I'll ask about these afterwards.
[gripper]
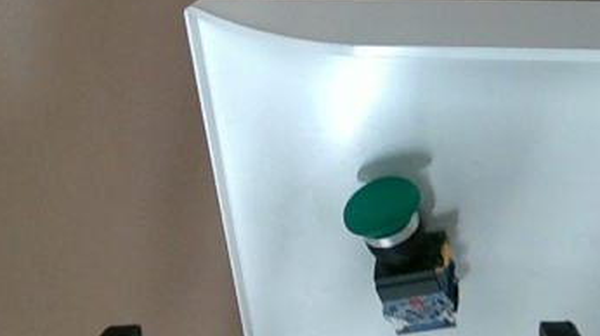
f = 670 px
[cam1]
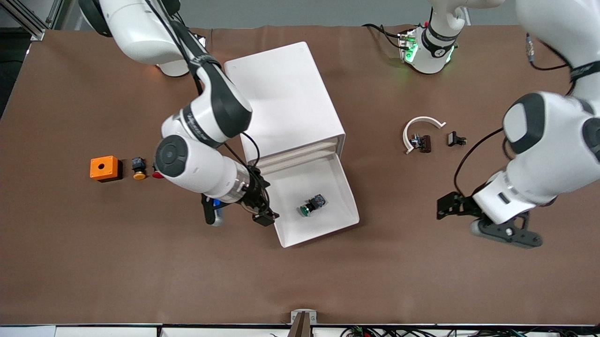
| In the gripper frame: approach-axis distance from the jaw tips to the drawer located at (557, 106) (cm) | 14.7 |
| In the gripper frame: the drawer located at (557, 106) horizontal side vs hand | right |
